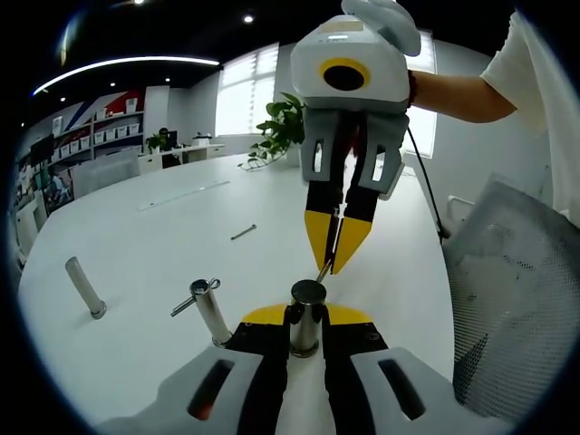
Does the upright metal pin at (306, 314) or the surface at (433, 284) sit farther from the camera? The farther one is the surface at (433, 284).
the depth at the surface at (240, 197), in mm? 428 mm or so.
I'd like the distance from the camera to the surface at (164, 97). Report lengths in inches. About 128.0 in from the camera.
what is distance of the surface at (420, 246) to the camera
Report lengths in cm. About 27.6 cm from the camera.
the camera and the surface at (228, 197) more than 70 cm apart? Nope.
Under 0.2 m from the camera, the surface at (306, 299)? Yep.
